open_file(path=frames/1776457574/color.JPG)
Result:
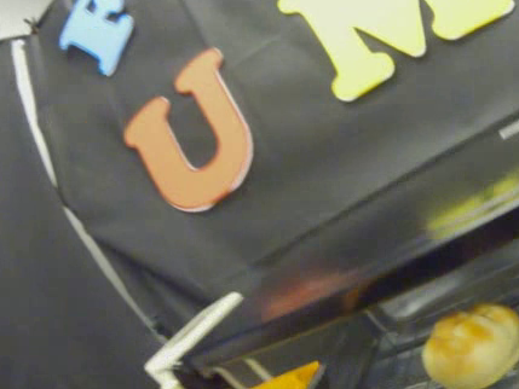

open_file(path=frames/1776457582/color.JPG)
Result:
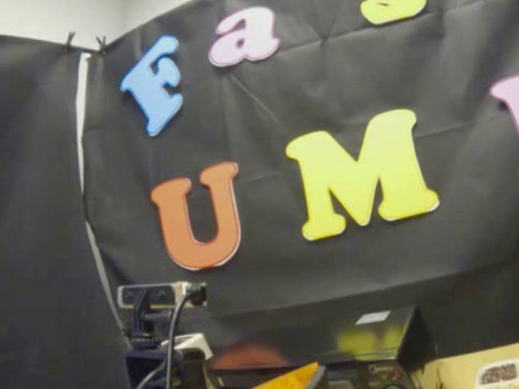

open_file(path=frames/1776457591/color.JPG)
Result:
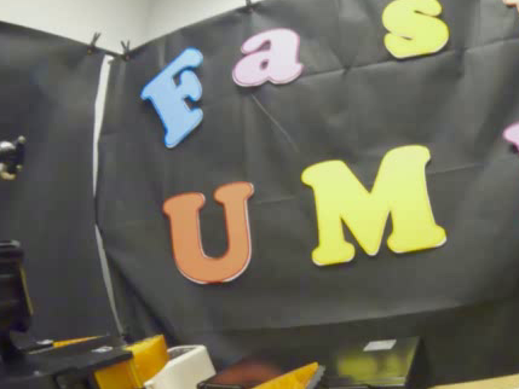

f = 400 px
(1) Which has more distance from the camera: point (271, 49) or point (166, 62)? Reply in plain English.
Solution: Ranking point (166, 62) and point (271, 49) by depth, the farther comes out as point (166, 62).
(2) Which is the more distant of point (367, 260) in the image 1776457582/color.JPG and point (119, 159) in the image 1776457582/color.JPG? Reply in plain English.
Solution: Between point (367, 260) in the image 1776457582/color.JPG and point (119, 159) in the image 1776457582/color.JPG, the more distant from the lens is point (119, 159) in the image 1776457582/color.JPG.
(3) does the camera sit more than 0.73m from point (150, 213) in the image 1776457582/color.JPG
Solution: Yes.
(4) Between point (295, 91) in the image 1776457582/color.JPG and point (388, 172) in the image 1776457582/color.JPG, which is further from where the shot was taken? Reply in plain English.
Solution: Of point (388, 172) in the image 1776457582/color.JPG and point (295, 91) in the image 1776457582/color.JPG, the more remote from the camera is point (295, 91) in the image 1776457582/color.JPG.
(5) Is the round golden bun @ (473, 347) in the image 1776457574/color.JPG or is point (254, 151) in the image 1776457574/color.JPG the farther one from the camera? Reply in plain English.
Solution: In terms of distance to the camera, between the round golden bun @ (473, 347) in the image 1776457574/color.JPG and point (254, 151) in the image 1776457574/color.JPG the larger belongs to point (254, 151) in the image 1776457574/color.JPG.
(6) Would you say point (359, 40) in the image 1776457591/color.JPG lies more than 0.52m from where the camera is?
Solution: Yes.
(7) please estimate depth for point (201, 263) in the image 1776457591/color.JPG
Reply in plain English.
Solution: The z-distance from the camera to point (201, 263) in the image 1776457591/color.JPG is 1.132m.
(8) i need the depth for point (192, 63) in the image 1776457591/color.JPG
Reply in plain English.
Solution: The image puts point (192, 63) in the image 1776457591/color.JPG at a depth of 1.275m.
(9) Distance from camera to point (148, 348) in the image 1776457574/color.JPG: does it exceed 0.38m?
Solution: Yes.
